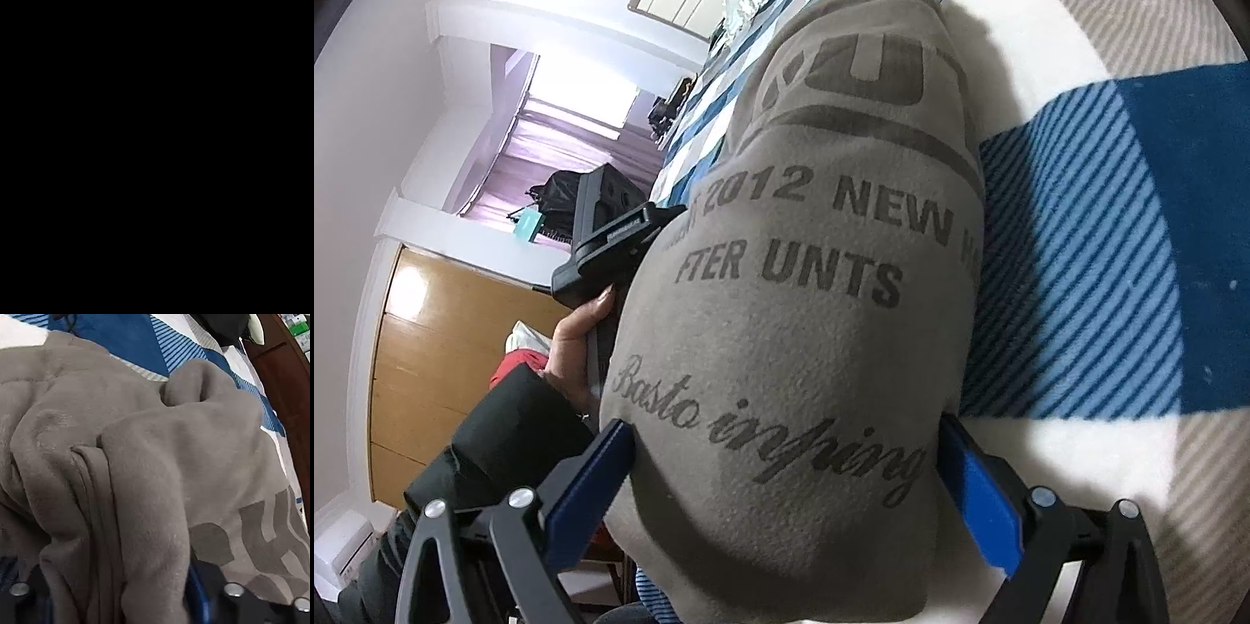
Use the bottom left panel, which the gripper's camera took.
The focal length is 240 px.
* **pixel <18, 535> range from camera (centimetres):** 9.9
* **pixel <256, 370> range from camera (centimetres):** 96.0
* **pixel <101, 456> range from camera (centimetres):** 9.5
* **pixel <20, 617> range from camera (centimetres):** 5.8
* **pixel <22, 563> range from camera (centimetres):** 9.9
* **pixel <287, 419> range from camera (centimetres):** 87.5
